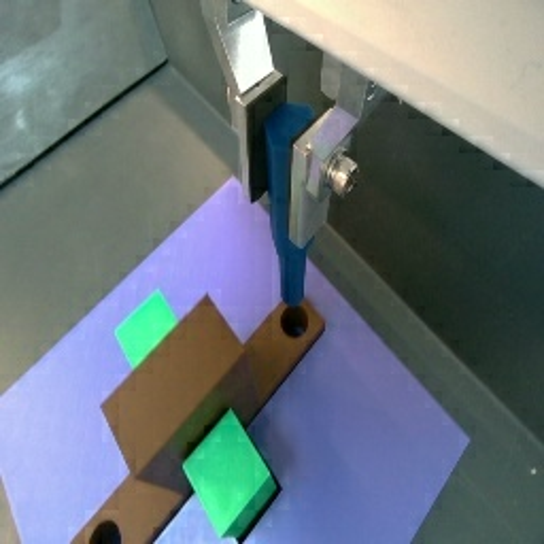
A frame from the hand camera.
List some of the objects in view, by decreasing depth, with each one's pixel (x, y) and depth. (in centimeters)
purple sheet: [358, 449], 20.2 cm
green block: [147, 326], 18.5 cm
green block: [226, 472], 15.3 cm
brown block with holes: [202, 370], 14.7 cm

